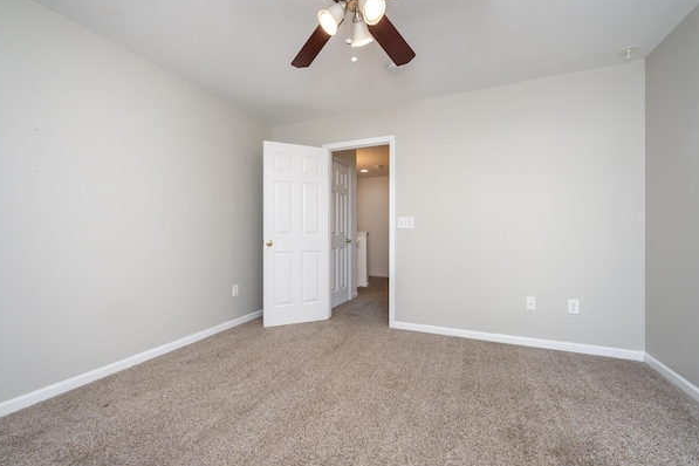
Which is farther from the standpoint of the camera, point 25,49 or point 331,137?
point 331,137

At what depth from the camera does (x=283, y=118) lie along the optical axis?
361cm

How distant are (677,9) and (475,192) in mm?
1639

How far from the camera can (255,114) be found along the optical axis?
3.46 meters

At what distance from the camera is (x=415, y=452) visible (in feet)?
4.57

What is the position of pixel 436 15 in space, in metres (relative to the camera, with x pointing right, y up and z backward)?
(0.55, 1.39, -1.86)

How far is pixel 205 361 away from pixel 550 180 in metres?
3.30

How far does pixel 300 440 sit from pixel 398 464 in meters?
0.48

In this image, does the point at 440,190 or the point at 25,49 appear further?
the point at 440,190

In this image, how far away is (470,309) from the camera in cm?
292

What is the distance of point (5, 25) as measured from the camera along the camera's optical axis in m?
1.58

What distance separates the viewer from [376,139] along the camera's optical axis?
3278 mm

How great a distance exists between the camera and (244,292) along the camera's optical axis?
133 inches

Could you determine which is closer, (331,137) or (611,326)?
(611,326)

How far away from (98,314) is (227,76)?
2166 mm

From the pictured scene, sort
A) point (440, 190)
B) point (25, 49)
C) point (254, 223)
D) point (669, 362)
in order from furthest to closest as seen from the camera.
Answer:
point (254, 223)
point (440, 190)
point (669, 362)
point (25, 49)

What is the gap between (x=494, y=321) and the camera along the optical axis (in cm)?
283

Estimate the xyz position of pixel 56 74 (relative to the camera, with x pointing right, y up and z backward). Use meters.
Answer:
(-1.87, 1.01, -1.80)

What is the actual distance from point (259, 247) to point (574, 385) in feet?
10.6

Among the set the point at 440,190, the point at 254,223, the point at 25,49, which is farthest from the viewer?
the point at 254,223

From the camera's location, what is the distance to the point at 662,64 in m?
2.17

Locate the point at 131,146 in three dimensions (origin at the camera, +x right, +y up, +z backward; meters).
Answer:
(-1.70, 0.67, -2.22)

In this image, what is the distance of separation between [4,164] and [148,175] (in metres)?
0.82
